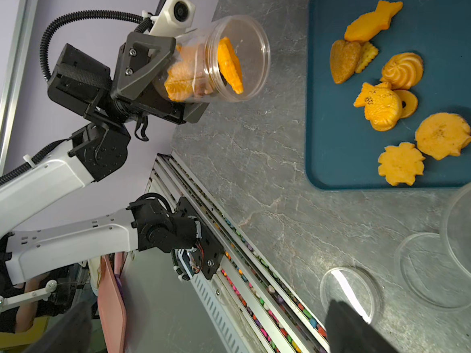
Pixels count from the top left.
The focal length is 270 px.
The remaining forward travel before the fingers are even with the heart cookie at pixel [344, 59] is 304 mm.
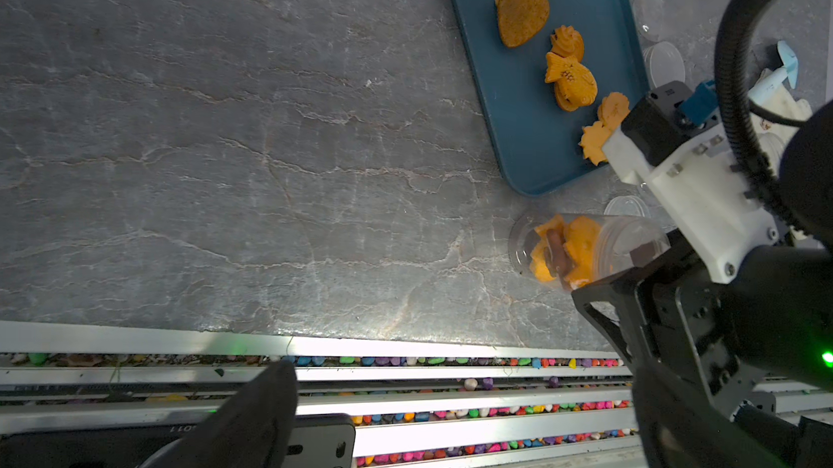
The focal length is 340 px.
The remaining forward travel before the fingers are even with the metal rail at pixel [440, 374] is 135 mm.
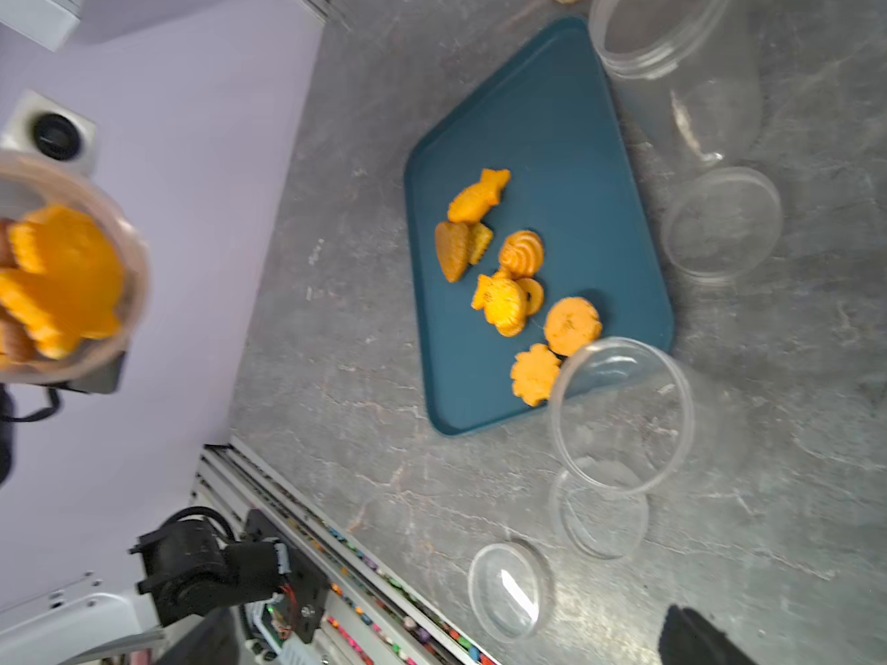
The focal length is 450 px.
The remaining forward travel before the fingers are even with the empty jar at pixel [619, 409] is 210 mm.
